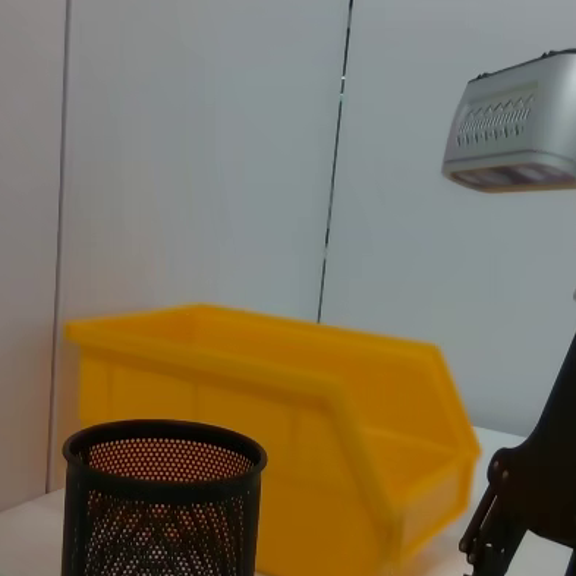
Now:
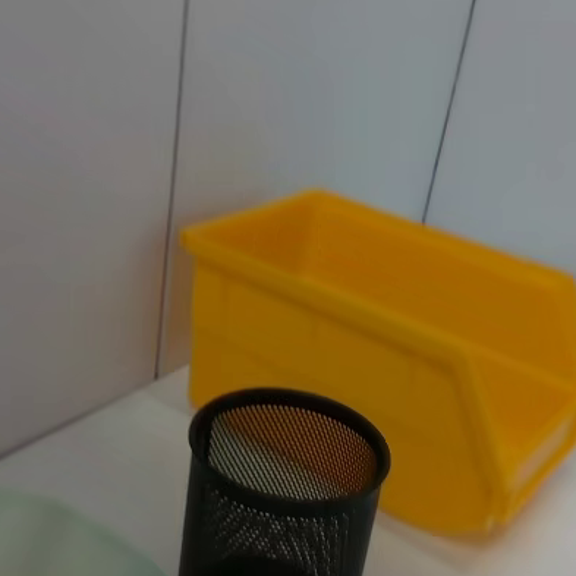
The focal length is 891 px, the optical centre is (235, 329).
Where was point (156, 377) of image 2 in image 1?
[46, 491]
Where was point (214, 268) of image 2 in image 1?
[98, 354]
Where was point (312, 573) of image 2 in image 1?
[196, 575]
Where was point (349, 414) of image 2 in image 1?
[225, 434]
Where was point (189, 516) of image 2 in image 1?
[67, 533]
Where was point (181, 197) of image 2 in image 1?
[65, 301]
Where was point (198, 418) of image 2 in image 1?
[75, 437]
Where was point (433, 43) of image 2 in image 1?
[299, 200]
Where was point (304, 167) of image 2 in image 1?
[187, 294]
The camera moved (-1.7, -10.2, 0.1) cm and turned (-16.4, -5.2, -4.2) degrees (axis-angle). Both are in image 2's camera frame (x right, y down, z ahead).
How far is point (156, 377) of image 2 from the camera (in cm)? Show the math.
In image 1: (46, 491)
Lens distortion: small
Without the rotation = (46, 491) rotated by (16.4, 5.2, 4.2) degrees = (129, 222)
Disparity in y = 222 - 377 = -155 px
Pixels from centre = 222 - 329 = -107 px
Depth = (focal length * move down - pixels from centre * move ahead) / disparity = (891 * (-10.2) - (-107) * 0.1) / (-155) = (-9088.2 - (-10.7)) / (-155) = -9077.5 / (-155) = 58.6 cm
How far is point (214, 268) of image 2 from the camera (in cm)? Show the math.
In image 1: (98, 354)
Lens distortion: small
Without the rotation = (98, 354) rotated by (16.4, 5.2, 4.2) degrees = (185, 87)
Disparity in y = 87 - 268 = -181 px
Pixels from centre = 87 - 329 = -242 px
Depth = (focal length * move down - pixels from centre * move ahead) / disparity = (891 * (-10.2) - (-242) * 0.1) / (-181) = (-9088.2 - (-24.2)) / (-181) = -9064 / (-181) = 50.1 cm
